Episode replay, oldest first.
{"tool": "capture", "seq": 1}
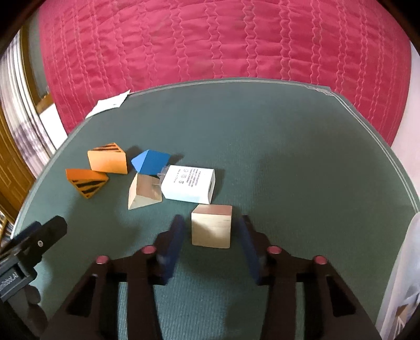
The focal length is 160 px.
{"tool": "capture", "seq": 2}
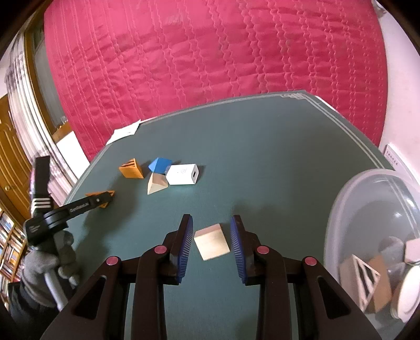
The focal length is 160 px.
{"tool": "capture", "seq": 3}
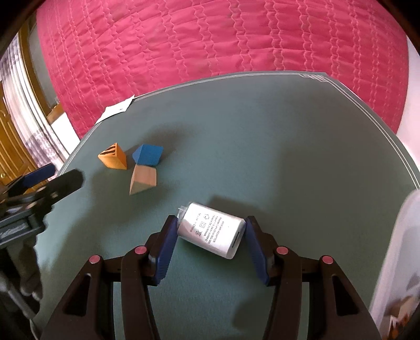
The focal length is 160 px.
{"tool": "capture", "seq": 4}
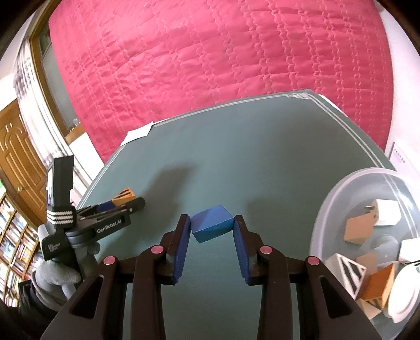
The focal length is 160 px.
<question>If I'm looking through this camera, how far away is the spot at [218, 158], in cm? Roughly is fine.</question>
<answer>31</answer>
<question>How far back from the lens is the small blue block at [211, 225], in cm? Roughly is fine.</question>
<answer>11</answer>
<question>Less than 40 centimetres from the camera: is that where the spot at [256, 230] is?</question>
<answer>Yes</answer>
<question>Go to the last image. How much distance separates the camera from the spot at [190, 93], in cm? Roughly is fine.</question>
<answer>56</answer>
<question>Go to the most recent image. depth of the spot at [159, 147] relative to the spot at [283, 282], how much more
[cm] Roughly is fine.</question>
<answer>39</answer>
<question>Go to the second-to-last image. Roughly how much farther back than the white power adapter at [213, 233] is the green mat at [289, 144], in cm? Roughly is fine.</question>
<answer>7</answer>
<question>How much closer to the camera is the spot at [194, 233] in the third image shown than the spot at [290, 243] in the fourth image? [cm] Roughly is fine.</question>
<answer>5</answer>
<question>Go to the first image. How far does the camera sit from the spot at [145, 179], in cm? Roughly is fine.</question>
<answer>15</answer>
